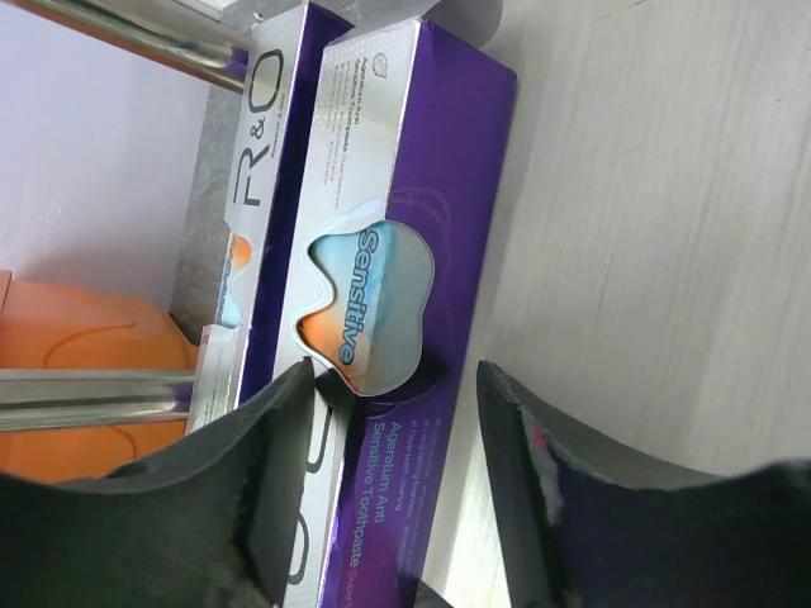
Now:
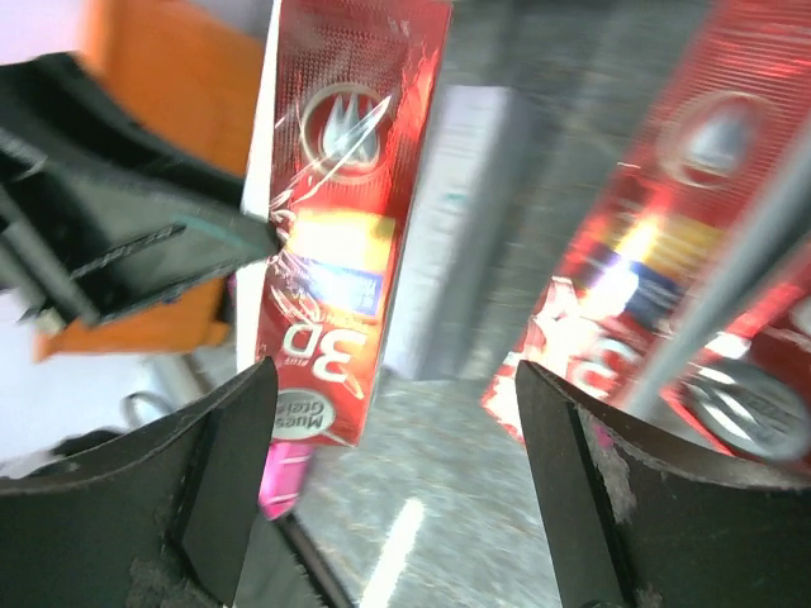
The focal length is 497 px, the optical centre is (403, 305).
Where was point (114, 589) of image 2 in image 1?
on the gripper
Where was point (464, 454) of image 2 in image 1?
out of view
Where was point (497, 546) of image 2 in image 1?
out of view
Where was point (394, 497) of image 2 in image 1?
out of view
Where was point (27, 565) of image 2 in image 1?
on the gripper
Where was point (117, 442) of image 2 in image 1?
on the gripper
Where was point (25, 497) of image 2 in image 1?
on the gripper
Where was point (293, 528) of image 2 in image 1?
out of view
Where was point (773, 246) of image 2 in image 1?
out of view
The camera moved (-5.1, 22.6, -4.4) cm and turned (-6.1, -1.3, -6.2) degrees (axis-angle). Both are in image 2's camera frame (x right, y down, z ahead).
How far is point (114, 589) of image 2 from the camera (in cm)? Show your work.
Match in image 1: it moves with the camera, so can't triangulate
Depth by eye ≈ 6.7 cm
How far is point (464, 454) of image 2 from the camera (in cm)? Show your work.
Match in image 1: out of view, so can't triangulate
Depth by eye ≈ 30.0 cm
